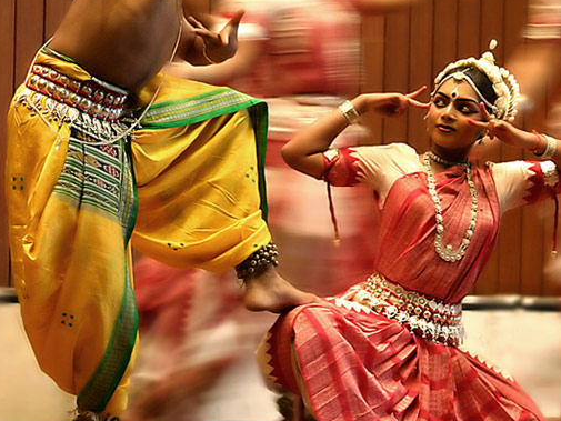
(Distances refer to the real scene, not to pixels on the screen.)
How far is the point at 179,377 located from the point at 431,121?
139 centimetres

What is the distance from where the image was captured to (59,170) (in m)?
6.08

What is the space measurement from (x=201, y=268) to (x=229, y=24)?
24.4 inches

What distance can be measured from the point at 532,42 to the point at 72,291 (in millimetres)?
3302

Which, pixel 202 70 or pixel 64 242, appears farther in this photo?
pixel 202 70

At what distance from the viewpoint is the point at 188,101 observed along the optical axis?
6.56 metres

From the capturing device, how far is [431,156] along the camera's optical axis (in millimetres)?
6944

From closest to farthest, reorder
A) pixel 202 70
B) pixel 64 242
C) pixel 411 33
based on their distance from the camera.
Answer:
pixel 64 242, pixel 202 70, pixel 411 33

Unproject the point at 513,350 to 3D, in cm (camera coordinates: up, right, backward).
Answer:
(-50, 83, -959)

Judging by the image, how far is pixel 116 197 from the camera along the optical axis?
6246mm

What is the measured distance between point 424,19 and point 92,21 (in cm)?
393

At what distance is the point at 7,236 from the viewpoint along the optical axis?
29.9ft

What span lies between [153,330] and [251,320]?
29 cm

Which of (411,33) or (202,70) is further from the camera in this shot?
(411,33)

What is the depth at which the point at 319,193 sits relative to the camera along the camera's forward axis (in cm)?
797

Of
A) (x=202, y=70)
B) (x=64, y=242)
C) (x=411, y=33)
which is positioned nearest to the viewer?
(x=64, y=242)

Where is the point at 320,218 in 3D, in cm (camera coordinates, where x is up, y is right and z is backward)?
(-2, 12, -795)

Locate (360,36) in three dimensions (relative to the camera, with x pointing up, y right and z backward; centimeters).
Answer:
(63, 29, -976)

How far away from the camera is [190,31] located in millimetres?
6705

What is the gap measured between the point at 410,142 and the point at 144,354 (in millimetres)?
2205

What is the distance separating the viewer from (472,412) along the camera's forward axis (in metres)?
6.69

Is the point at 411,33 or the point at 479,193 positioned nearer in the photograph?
the point at 479,193

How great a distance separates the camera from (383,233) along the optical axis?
22.4ft
